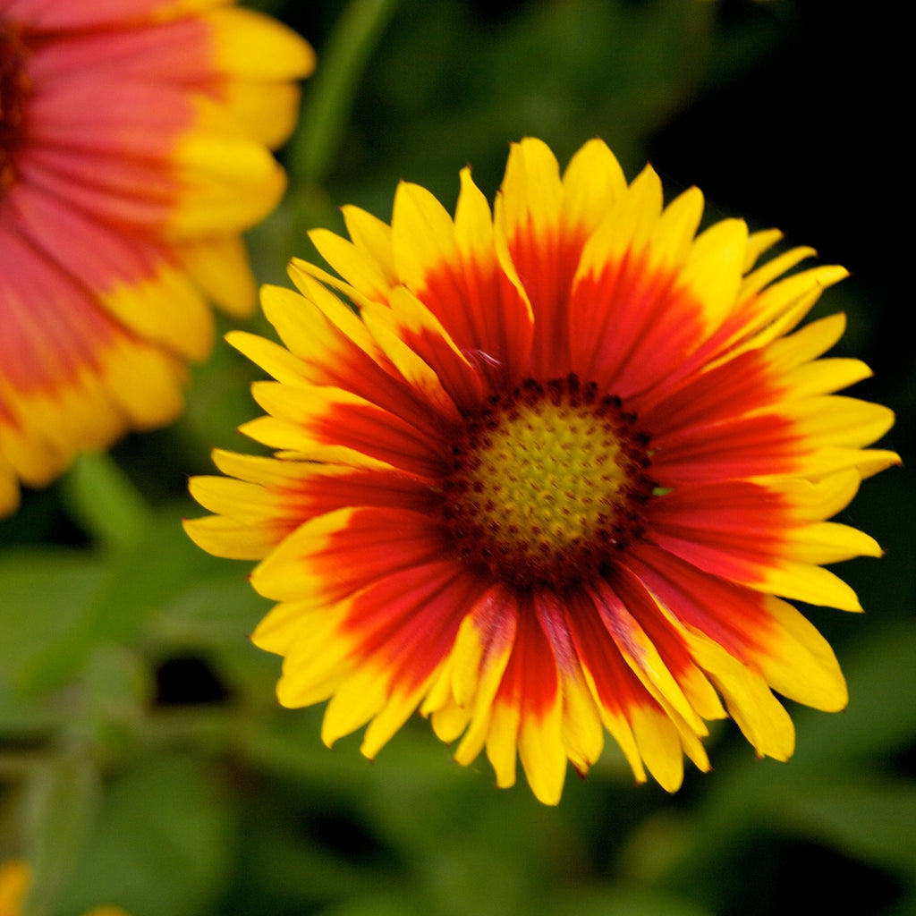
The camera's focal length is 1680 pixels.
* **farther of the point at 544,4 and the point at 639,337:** the point at 544,4
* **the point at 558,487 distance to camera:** 16.8 centimeters
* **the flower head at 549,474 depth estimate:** 16.8 centimeters
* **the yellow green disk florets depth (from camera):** 16.8 centimeters
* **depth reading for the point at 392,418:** 16.1 centimeters
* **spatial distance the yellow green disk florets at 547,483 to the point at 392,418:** 1.8 centimeters
